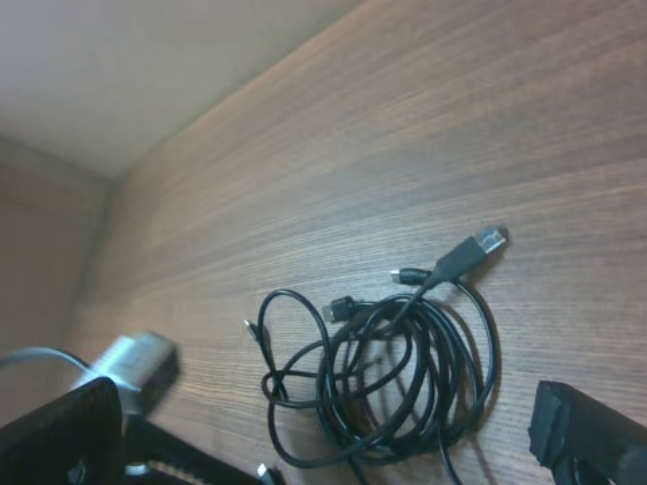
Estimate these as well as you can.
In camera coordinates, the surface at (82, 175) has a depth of 90.4cm.
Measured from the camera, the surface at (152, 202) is 69.3cm away.
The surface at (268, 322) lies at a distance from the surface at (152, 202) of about 41.2cm.
